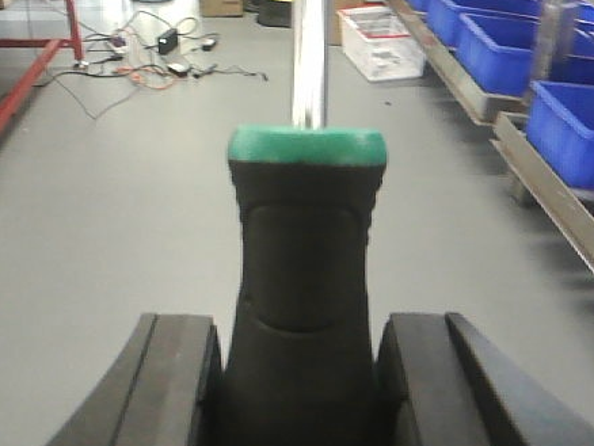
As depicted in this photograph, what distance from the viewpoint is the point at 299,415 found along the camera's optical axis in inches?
3.98

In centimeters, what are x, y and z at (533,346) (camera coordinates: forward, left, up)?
(173.9, -60.4, -31.4)

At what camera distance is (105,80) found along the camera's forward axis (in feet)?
10.350

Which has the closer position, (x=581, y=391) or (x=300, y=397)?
(x=300, y=397)

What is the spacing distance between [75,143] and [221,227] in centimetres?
84.7

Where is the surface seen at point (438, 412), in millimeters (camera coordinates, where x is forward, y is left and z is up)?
(89, -18, -25)

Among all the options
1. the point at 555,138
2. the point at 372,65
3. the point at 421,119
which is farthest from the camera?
the point at 372,65

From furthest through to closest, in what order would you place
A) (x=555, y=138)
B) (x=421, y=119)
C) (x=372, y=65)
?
(x=372, y=65)
(x=421, y=119)
(x=555, y=138)

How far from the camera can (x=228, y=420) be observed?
0.337 feet

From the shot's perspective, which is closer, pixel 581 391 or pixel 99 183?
pixel 581 391

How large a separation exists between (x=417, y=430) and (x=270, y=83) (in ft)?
10.330

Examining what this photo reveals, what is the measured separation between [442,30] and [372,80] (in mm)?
646

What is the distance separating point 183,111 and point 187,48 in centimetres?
81.9

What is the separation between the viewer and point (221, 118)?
2826 millimetres

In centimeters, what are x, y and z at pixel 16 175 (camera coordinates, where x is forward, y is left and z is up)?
(241.8, 100.3, 17.2)

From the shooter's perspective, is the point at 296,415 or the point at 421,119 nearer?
the point at 296,415

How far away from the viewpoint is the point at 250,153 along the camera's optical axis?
9.4 cm

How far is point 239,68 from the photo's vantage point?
331.2 cm

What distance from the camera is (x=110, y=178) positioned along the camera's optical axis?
2405 mm

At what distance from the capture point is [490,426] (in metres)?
0.085

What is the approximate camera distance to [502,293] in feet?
6.265

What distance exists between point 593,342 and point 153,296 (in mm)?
1170

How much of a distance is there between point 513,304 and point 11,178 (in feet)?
5.705
